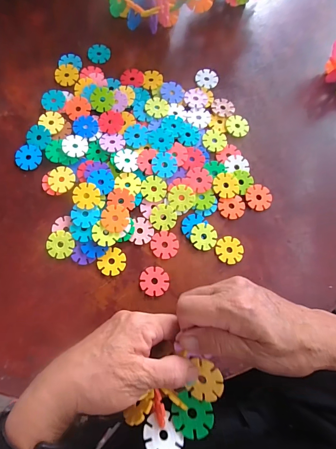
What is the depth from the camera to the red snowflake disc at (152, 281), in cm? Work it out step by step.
Opposite edges: (154, 266), (154, 297)
Physical span across the line of sight: about 3.4 cm
Span in the image = 297 - 266 = 31 px
Focal length: about 290 px
Distance = focal length * physical span / span in the image = 290 * 3.4 / 31 = 31.8 cm
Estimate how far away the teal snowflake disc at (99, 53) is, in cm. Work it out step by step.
Opposite edges: (87, 54), (110, 54)
Physical span across the line of sight: about 3.3 cm
Span in the image = 110 - 87 = 23 px
Distance = focal length * physical span / span in the image = 290 * 3.3 / 23 = 41.6 cm
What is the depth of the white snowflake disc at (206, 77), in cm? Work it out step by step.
Opposite edges: (194, 79), (218, 79)
Physical span across the line of sight: about 3.4 cm
Span in the image = 218 - 194 = 24 px
Distance = focal length * physical span / span in the image = 290 * 3.4 / 24 = 41.1 cm
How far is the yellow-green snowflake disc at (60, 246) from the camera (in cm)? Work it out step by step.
Opposite edges: (60, 230), (60, 259)
Physical span across the line of sight: about 3.3 cm
Span in the image = 259 - 230 = 29 px
Distance = focal length * physical span / span in the image = 290 * 3.3 / 29 = 33.0 cm
